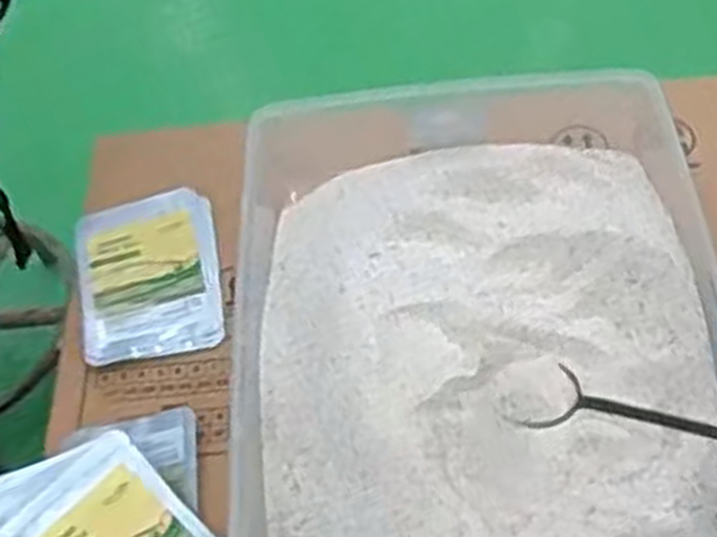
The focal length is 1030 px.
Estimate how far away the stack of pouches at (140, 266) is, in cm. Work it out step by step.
Edges: (149, 196), (149, 359)
True span ≈ 11.1 cm
Span in the image = 359 - 196 = 163 px
Depth = focal length · true span / span in the image = 1030 · 11.1 / 163 = 70.1 cm
